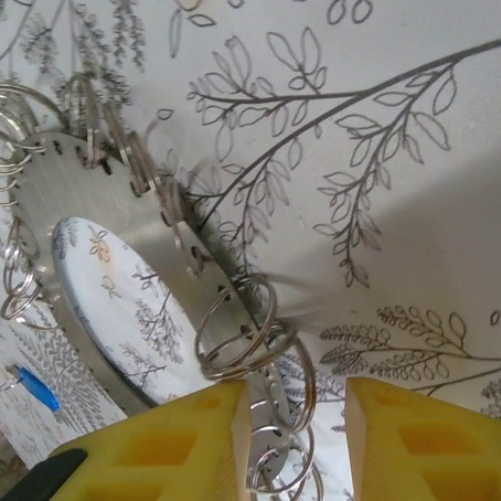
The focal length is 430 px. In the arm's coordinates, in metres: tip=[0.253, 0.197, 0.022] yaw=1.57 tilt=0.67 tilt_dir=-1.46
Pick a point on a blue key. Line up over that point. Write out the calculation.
Blue key: pixel (38, 387)
Spot straight below the gripper: (323, 373)
Gap right in the picture ≈ -0.226 m
Gap up in the picture ≈ -0.152 m
Picture right, in the arm's axes = (cos(yaw), sin(yaw)) = (cos(1.57), sin(1.57)) = (0.001, 1.000)
Picture up, in the arm's axes = (-sin(yaw), cos(yaw)) = (-1.000, 0.001)
Move = gap right × picture right + gap up × picture up = -0.226 × (0.001, 1.000) + (-0.152) × (-1.000, 0.001) = (0.152, -0.226) m
Goal = tip + move = (0.253, 0.197) + (0.152, -0.226) = (0.405, -0.029) m
Length of the move = √(0.152² + (-0.226)²) = 0.272 m
Lined up already (within 0.02 m)? 0.272 ≥ 0.02, so no
